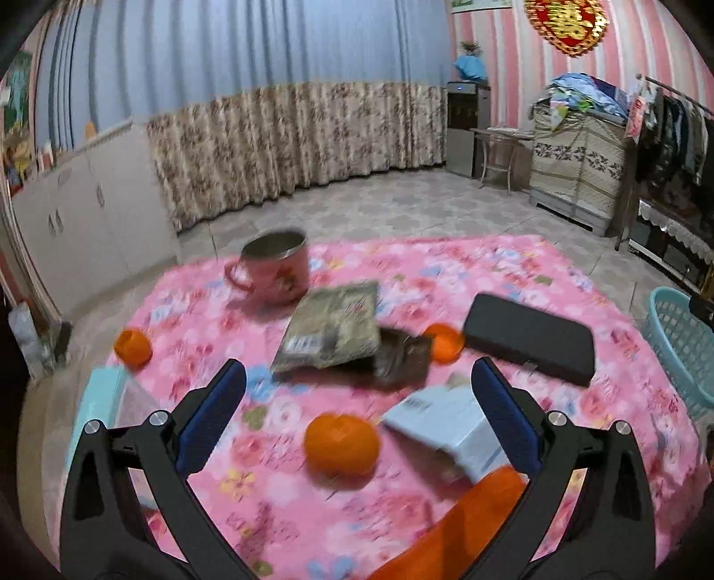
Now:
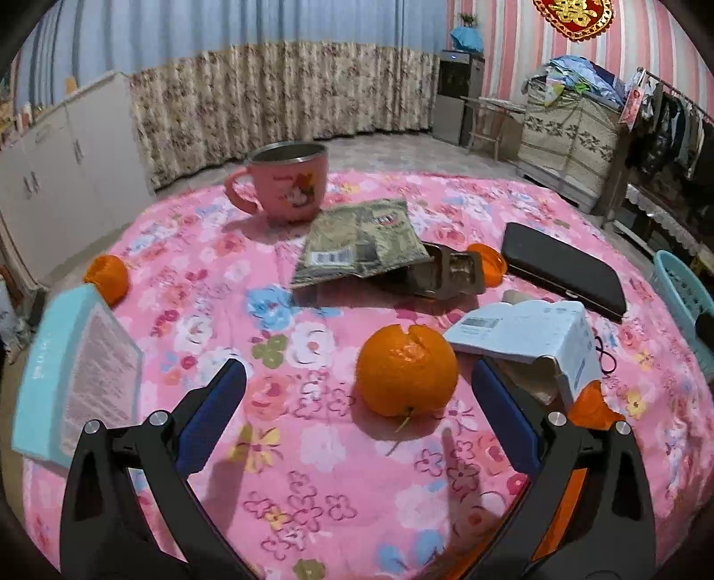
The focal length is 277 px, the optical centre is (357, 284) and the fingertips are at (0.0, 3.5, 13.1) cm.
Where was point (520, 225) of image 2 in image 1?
[489, 296]
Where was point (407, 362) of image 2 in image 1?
[331, 442]
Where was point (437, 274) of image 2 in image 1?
[394, 355]
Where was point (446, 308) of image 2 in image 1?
[398, 386]
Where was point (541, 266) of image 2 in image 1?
[500, 340]
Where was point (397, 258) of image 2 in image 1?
[352, 349]
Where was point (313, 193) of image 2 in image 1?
[296, 280]
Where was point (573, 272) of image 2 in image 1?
[534, 343]
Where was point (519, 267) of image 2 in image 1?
[478, 342]
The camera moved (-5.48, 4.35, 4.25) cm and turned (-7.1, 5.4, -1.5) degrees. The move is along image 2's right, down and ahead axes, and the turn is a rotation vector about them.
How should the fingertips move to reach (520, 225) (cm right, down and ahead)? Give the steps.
In image 1: (489, 296)
Lens distortion: too large to triangulate
Depth ≈ 25.7 cm
Right of the camera ≈ 17.7 cm
Down from the camera ≈ -6.3 cm
From the fingertips = (right, down, depth) - fingertips = (17.7, -6.3, 25.7) - (0.0, 3.5, 13.1) = (17.7, -9.8, 12.6) cm
Would the fingertips close on that exact spot? no
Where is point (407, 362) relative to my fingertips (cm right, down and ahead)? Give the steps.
In image 1: (331, 442)
Lens distortion: large, but it has little effect on this depth
Corrected for the turn = (331, 442) rotated by (7.1, -5.4, 1.5) degrees = (303, 400)
Shift in x = 303 - 407 = -104 px
Pixels from centre = 303 - 357 = -54 px
Depth = (focal length * move right - pixels from centre * move ahead) / shift = (277 * (-5.48) - (-54) * 4.25) / (-104) = (-1517.96 - (-229.5)) / (-104) = -1288.46 / (-104) = 12.4 cm
Right of the camera = (x - centre x) * depth / focal length = (407 - 357) * 12.4 / 277 = 2.2 cm
Down from the camera = (y - centre y) * depth / focal length = (362 - 284) * 12.4 / 277 = 3.5 cm
From the fingertips = (right, down, depth) - fingertips = (2.2, 3.5, 12.4) - (0.0, 3.5, 13.1) = (2.2, 0.0, -0.7) cm
Would the fingertips close on that exact spot? maybe
